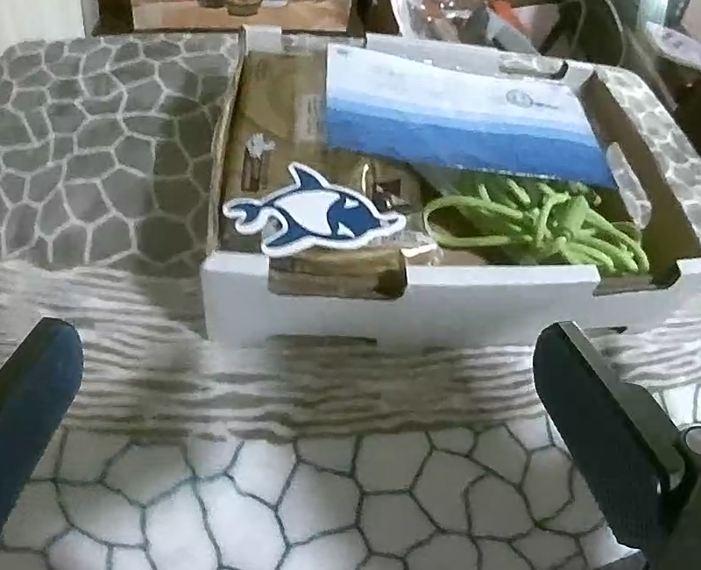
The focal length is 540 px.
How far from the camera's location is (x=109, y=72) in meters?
0.345

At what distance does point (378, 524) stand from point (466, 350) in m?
0.097

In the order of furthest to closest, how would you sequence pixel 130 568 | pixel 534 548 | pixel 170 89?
1. pixel 170 89
2. pixel 534 548
3. pixel 130 568

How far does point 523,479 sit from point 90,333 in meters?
0.212

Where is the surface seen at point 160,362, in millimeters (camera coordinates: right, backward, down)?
(-86, -238, 38)

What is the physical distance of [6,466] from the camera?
0.234 feet

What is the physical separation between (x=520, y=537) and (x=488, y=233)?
158mm

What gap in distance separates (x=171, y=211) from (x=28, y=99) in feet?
0.516

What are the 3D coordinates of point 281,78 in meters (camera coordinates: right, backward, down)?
(-0.037, -0.275, -0.111)

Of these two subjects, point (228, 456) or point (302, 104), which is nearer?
point (228, 456)

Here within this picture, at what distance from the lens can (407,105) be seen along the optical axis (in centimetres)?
28.2

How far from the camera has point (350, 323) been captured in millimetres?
233

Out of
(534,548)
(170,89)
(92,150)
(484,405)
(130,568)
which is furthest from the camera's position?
(170,89)

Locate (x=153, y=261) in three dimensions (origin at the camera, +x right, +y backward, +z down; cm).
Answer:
(-10.1, -26.7, -1.0)

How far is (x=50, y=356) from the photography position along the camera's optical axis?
89 millimetres

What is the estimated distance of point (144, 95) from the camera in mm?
336

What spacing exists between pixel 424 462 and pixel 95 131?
27.6 centimetres

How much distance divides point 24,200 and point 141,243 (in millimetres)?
83

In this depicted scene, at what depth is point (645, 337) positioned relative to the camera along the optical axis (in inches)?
11.17

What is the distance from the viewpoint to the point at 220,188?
224mm

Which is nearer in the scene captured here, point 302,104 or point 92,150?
point 302,104

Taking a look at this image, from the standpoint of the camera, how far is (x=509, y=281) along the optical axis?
0.708 feet

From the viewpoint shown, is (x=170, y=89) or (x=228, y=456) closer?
(x=228, y=456)
